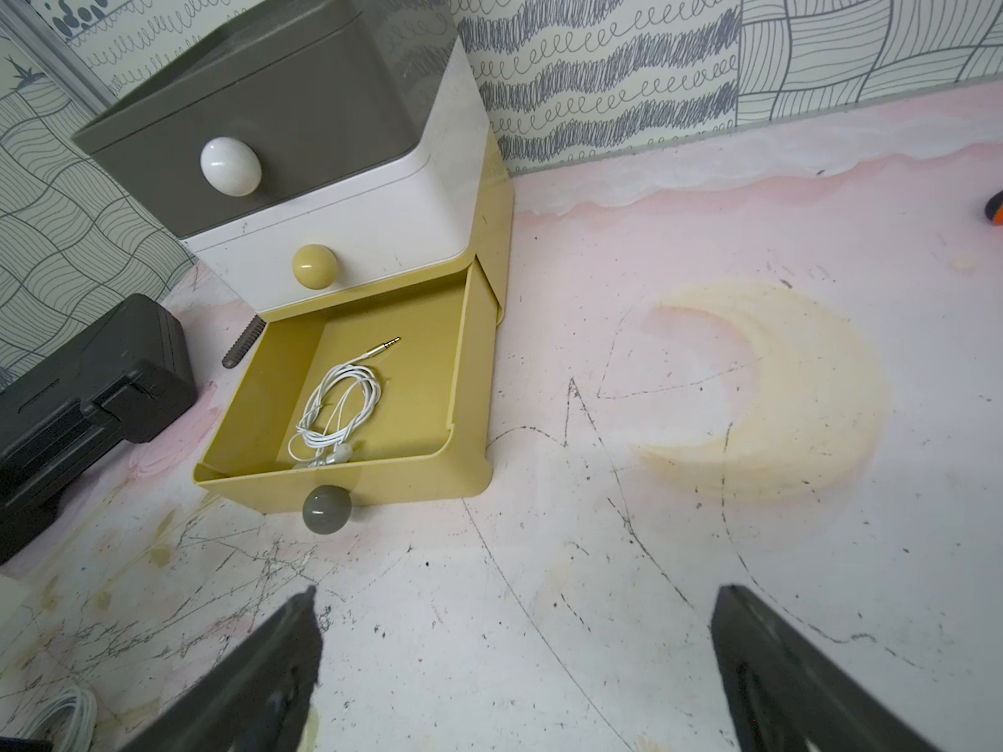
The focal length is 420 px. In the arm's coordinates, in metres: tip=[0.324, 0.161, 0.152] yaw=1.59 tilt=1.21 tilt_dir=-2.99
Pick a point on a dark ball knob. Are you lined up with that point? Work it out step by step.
Dark ball knob: pixel (328, 502)
Going straight down, the gripper lands at: (612, 694)
Offset right in the image ≈ -0.156 m
Offset up in the image ≈ 0.090 m
Image right, in the arm's axes = (cos(yaw), sin(yaw)) = (cos(1.59), sin(1.59)) = (-0.019, 1.000)
Image up, in the arm's axes = (-sin(yaw), cos(yaw)) = (-1.000, -0.019)
Move = offset right * image right + offset up * image up = -0.156 * (-0.019, 1.000) + 0.090 * (-1.000, -0.019) = (-0.087, -0.158) m
New position = tip + move = (0.324, 0.161) + (-0.087, -0.158) = (0.237, 0.003) m
Length of the move = sqrt((-0.087)^2 + (-0.158)^2) = 0.180 m
Lined up (within 0.02 m)? 0.180 >= 0.02, so no
